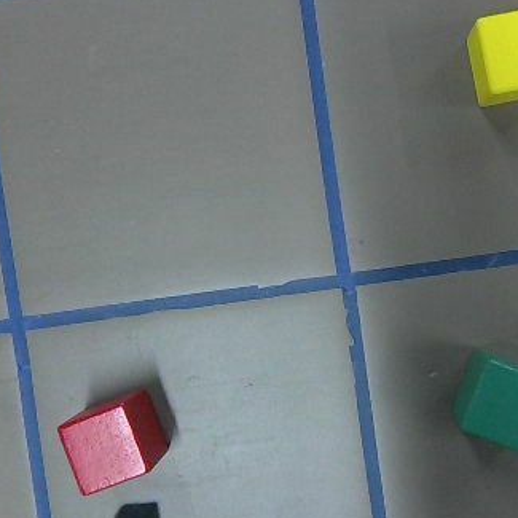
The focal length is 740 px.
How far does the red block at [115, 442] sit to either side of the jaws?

5.9 in left

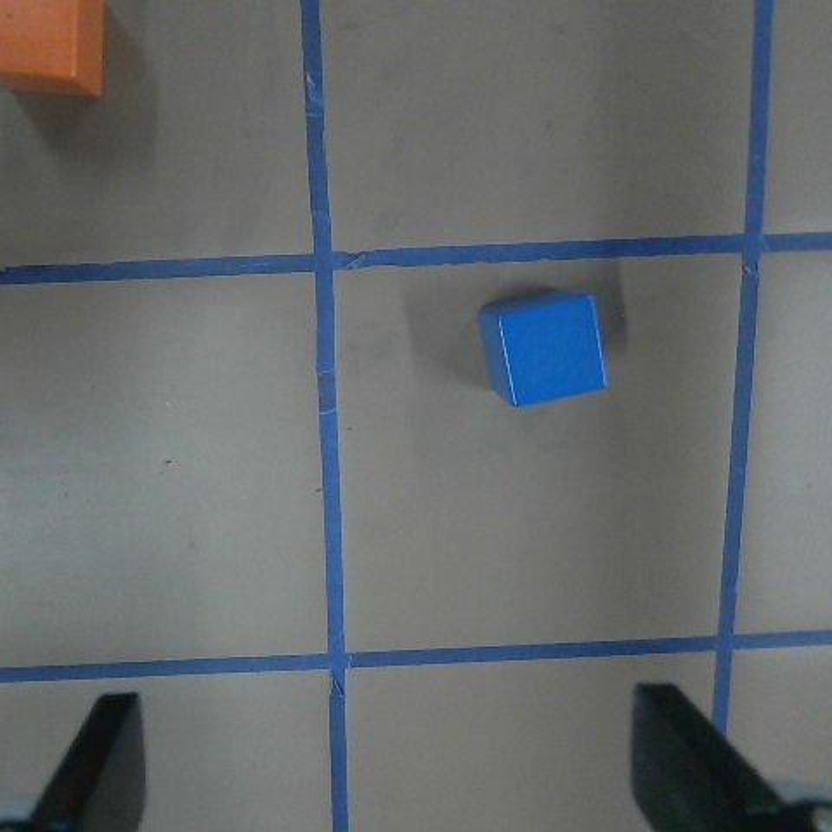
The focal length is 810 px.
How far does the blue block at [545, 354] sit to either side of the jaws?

3.9 in right

